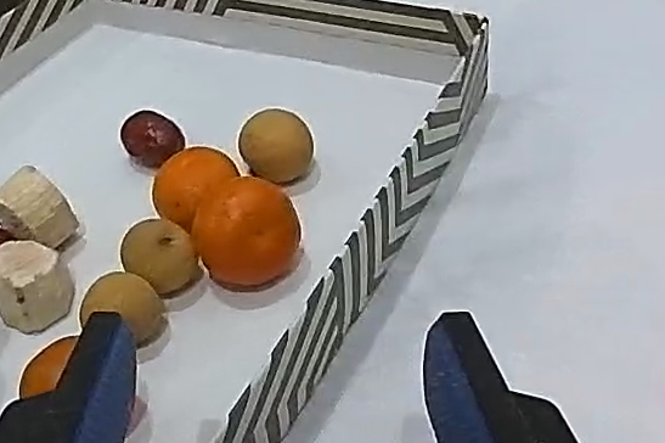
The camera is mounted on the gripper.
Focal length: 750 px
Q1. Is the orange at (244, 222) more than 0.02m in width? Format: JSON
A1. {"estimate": true}

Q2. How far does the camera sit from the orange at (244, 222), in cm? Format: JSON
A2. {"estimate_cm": 22.7}

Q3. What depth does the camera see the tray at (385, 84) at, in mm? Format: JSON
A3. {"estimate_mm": 314}

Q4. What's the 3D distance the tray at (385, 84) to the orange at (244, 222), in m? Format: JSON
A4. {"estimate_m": 0.115}

